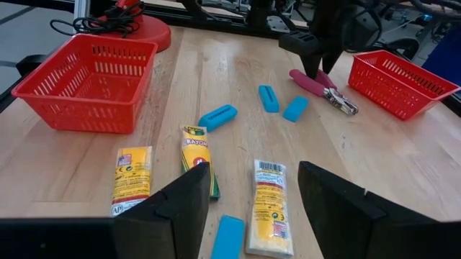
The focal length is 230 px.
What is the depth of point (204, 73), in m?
0.412
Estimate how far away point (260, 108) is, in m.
0.361
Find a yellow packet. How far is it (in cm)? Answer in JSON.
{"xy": [132, 185], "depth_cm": 20.8}
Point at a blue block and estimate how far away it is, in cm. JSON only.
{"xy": [227, 245], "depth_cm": 19.3}
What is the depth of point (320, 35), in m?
0.378
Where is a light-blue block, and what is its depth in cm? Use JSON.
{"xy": [268, 96], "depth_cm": 36.8}
